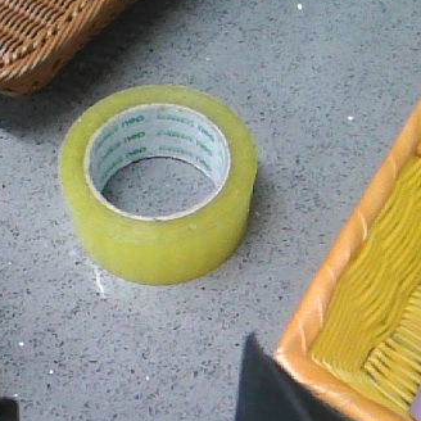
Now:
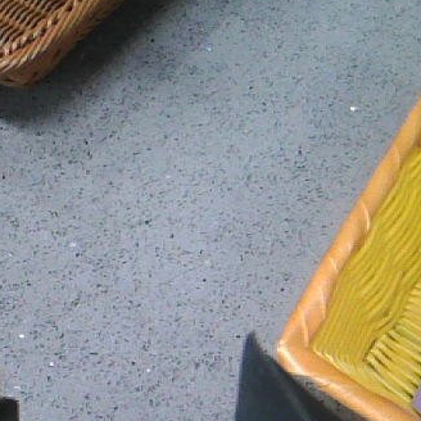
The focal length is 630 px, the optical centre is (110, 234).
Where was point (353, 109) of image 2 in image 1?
[350, 119]
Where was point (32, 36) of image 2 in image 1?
[32, 46]
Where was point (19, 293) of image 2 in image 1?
[19, 301]
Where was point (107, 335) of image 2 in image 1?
[106, 343]
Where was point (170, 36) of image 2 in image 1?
[168, 46]
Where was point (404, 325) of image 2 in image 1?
[402, 333]
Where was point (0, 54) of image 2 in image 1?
[0, 64]
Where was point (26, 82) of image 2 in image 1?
[26, 92]
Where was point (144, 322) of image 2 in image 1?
[143, 330]
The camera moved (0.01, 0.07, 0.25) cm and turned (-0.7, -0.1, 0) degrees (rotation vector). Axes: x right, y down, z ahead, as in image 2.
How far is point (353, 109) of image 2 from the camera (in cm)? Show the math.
Same point in image 1: (350, 119)
Lens distortion: small
Without the rotation = (350, 119) rotated by (0.7, 0.1, 0) degrees = (352, 111)
Shift in y = 111 - 109 = 2 px, too small to triangulate
Depth ≈ 40.9 cm
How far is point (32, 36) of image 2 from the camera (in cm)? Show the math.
Same point in image 1: (32, 46)
Lens distortion: small
Without the rotation = (32, 46) rotated by (0.7, 0.1, 0) degrees = (33, 38)
Shift in y = 38 - 36 = 2 px, too small to triangulate
Depth ≈ 37.5 cm
